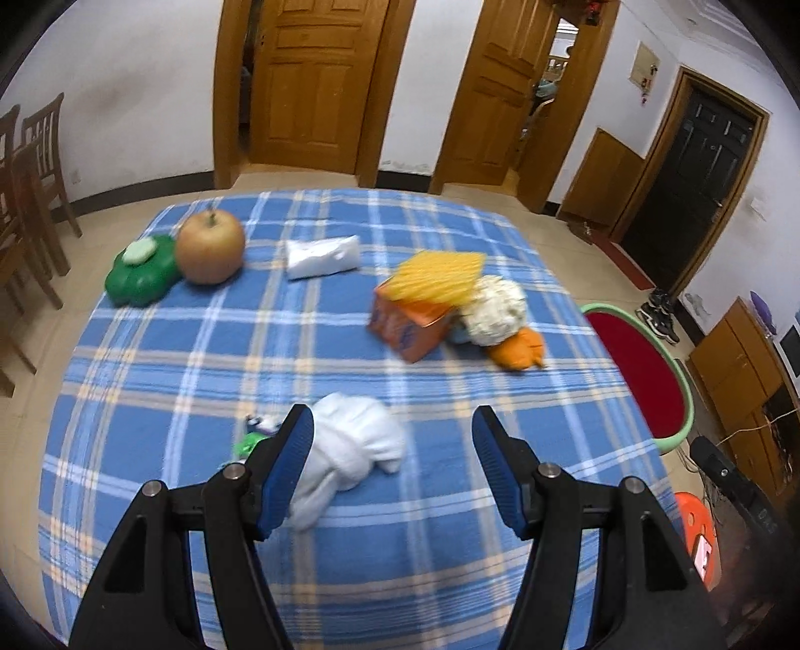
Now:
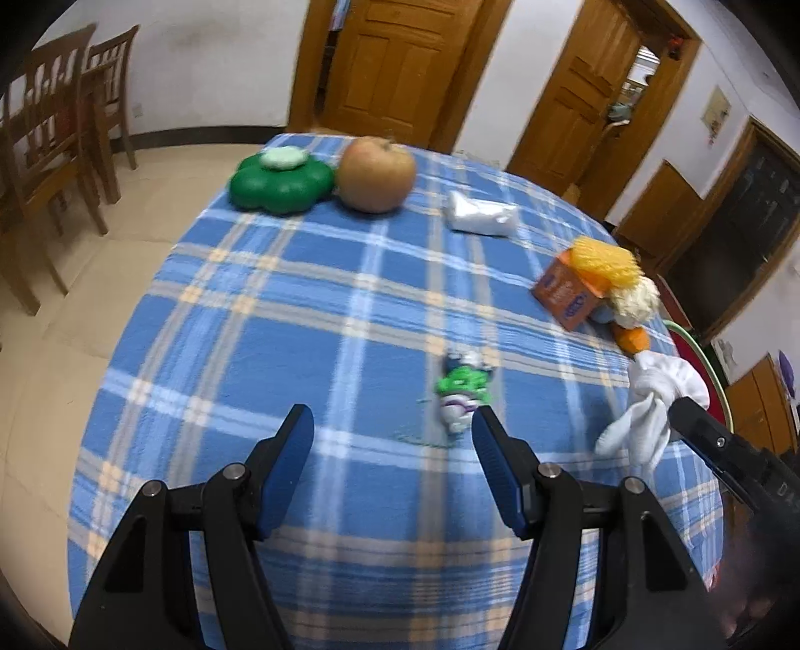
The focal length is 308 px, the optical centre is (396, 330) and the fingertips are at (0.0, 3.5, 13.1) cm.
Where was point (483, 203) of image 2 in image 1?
[320, 243]
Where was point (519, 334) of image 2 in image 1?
[340, 382]
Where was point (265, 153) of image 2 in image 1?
[126, 248]
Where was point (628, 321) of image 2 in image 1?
[484, 338]
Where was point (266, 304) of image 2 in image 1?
[126, 393]
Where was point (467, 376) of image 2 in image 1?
[252, 442]
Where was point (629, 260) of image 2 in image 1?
[477, 269]
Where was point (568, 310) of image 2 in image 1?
[403, 343]
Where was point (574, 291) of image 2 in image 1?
[401, 322]
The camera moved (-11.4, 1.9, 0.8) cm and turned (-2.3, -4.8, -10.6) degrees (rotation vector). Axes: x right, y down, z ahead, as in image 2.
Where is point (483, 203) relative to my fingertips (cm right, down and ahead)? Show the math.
In image 1: (320, 243)
Lens distortion: too large to triangulate
Estimated depth ≈ 26.2 cm
Right of the camera ≈ 8.2 cm
Down from the camera ≈ -11.9 cm
Offset = (right, down, depth) - fingertips = (8.2, -11.9, 26.2) - (0.0, 3.5, 13.1) = (8.2, -15.4, 13.1) cm
Between the fingers? no
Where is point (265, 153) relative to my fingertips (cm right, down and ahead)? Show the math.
In image 1: (126, 248)
Lens distortion: too large to triangulate
Estimated depth ≈ 20.9 cm
Right of the camera ≈ -10.9 cm
Down from the camera ≈ -14.8 cm
Offset = (right, down, depth) - fingertips = (-10.9, -14.8, 20.9) - (0.0, 3.5, 13.1) = (-10.9, -18.3, 7.8) cm
Between the fingers? no
